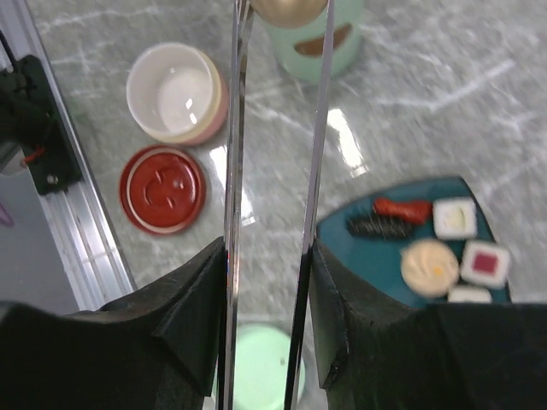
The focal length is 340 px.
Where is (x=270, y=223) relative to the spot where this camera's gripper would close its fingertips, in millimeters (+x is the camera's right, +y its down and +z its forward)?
(-6, 7, 273)

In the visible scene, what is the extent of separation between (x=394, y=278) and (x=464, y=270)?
7.2 cm

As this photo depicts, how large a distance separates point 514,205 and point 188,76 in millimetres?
417

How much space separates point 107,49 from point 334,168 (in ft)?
1.179

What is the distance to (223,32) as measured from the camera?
1.430 ft

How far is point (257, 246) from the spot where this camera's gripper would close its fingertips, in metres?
0.279

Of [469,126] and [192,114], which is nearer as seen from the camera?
[469,126]

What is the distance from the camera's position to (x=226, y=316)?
5.24 inches

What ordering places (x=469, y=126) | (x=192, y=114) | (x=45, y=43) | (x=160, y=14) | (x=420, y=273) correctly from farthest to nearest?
(x=45, y=43), (x=160, y=14), (x=192, y=114), (x=469, y=126), (x=420, y=273)

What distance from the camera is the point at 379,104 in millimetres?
399

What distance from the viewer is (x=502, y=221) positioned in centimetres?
37.3

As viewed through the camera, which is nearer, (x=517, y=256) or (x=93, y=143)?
(x=517, y=256)

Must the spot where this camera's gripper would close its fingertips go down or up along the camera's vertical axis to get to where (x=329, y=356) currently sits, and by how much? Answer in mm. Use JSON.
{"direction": "down", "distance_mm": 18}

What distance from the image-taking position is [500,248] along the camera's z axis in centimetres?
33.5

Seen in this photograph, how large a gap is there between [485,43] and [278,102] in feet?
0.807

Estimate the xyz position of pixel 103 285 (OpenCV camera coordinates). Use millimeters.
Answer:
(-245, 115, 464)

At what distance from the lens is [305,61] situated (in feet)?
1.170

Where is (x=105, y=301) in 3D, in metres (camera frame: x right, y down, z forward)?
(-0.243, 0.137, 0.464)

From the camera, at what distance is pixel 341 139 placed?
1.335 feet

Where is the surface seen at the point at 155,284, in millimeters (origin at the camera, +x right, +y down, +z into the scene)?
(-34, 23, 92)

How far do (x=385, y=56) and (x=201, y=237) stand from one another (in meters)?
0.319

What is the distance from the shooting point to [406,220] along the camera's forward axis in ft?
1.198

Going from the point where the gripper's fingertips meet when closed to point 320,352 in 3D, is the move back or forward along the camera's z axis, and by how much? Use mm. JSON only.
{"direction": "back", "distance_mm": 50}

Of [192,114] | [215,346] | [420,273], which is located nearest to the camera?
[215,346]

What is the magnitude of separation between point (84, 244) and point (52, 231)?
0.055 metres

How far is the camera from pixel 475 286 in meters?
0.350
